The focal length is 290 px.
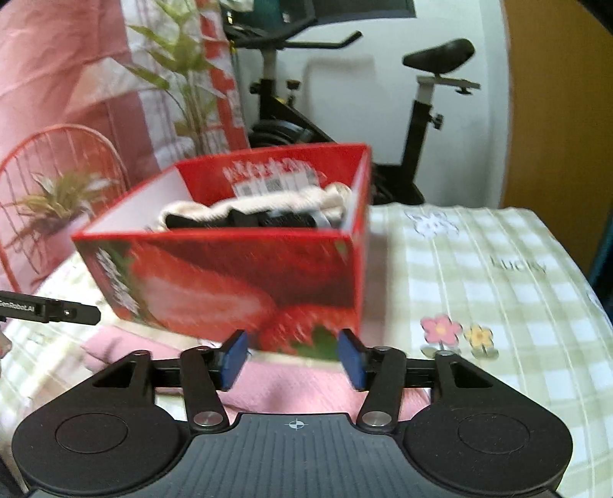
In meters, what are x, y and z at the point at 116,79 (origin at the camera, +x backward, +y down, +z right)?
(-0.525, -0.503, -0.473)

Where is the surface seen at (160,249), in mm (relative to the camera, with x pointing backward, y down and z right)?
(-211, -15, -106)

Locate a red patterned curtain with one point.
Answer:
[58,77]

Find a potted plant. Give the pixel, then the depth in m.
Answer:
(61, 199), 0.511 m

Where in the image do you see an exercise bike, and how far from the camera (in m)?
[418,126], 0.771 m

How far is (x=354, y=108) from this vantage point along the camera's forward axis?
1088 mm

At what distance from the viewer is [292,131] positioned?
1.00 m

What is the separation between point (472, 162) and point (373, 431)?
1259 mm

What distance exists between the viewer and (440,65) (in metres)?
0.58

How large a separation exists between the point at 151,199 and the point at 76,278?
24.5 cm

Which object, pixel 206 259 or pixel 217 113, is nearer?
pixel 206 259

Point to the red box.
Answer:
(238, 276)

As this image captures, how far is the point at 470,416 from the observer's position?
0.05 metres

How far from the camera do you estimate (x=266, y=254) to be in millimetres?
183

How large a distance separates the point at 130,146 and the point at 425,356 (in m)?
0.81

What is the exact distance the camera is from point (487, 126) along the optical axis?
0.84m

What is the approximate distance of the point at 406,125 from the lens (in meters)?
1.02

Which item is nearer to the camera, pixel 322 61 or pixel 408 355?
pixel 408 355

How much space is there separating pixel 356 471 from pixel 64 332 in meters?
0.45

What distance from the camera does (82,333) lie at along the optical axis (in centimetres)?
31.0
